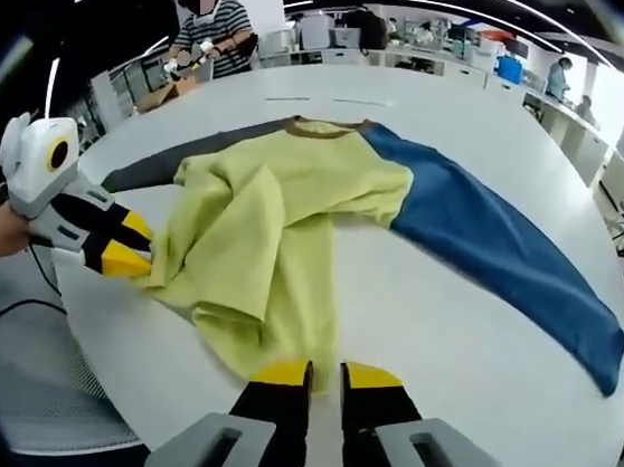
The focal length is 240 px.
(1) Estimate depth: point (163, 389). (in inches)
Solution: 4.5 in or so.
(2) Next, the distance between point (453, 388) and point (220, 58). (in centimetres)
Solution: It comes to 173.4 cm.
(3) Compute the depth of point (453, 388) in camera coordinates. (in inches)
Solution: Around 3.8 in.
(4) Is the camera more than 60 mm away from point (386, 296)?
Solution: Yes
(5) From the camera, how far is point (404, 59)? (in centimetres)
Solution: Looks like 334.8 cm.
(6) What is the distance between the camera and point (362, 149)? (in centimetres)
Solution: The depth is 27.3 cm.
